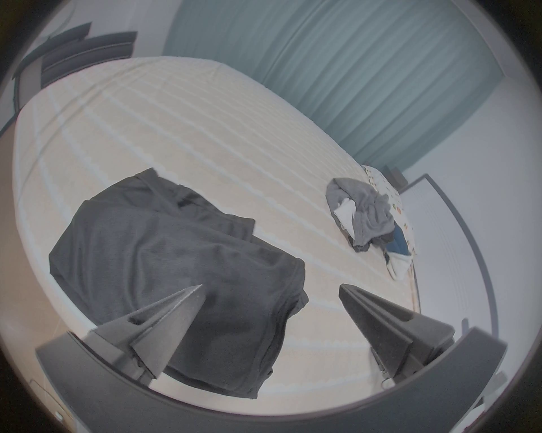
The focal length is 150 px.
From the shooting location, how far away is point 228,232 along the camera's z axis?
0.670 feet

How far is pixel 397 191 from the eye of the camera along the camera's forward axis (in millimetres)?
1090

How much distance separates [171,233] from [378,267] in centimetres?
60.0

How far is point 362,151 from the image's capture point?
51.43 inches

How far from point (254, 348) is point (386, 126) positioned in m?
1.78

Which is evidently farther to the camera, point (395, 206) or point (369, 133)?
point (369, 133)

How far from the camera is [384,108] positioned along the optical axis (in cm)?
92.9

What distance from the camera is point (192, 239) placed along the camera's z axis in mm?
167

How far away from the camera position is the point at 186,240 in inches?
6.40

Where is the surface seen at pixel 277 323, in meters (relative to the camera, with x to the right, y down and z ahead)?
(0.010, 0.147, 0.174)

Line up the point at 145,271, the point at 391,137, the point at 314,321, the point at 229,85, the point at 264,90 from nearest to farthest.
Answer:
the point at 145,271 < the point at 314,321 < the point at 229,85 < the point at 264,90 < the point at 391,137

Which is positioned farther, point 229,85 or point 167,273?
point 229,85

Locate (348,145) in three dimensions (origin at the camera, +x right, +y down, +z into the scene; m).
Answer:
(0.812, -0.733, 1.319)

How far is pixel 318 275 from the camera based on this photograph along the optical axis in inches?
10.61

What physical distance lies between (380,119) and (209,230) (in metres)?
1.69

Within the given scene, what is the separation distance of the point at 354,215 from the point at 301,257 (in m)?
0.22

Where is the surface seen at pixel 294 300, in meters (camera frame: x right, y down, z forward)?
(0.035, 0.124, 0.198)

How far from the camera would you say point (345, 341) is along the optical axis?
0.22m

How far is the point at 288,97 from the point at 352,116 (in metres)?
0.64

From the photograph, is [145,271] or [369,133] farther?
[369,133]

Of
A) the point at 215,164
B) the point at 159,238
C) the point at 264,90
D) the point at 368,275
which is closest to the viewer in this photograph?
the point at 159,238

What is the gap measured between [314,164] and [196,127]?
0.41 meters

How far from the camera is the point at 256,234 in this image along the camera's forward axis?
0.24 metres
